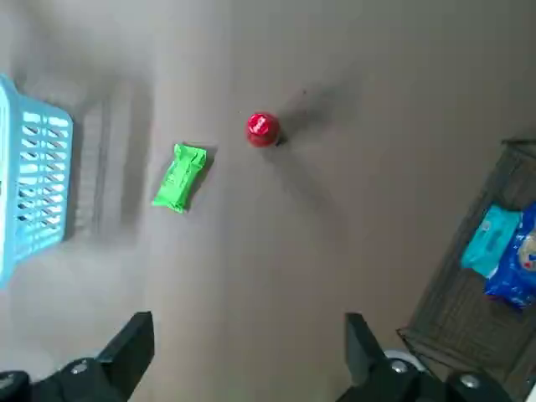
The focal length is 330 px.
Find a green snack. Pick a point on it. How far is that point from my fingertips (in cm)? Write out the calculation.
Where the fingertips would meet: at (251, 316), depth ≈ 15.6 cm
Green snack: at (190, 158), depth ≈ 56.4 cm
Ahead = object depth − fingertip depth = 56.4 − 15.6 = 40.8 cm
Right of the fingertips ≈ -12.8 cm
Down from the fingertips ≈ -13.1 cm
Distance = √(ahead² + right² + down²) = √(40.8² + (-12.8)² + (-13.1)²) = 44.7 cm
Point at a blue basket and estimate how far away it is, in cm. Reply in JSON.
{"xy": [36, 129], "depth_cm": 48.7}
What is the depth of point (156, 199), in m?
0.578
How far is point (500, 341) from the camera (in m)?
0.603
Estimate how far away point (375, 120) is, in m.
0.565
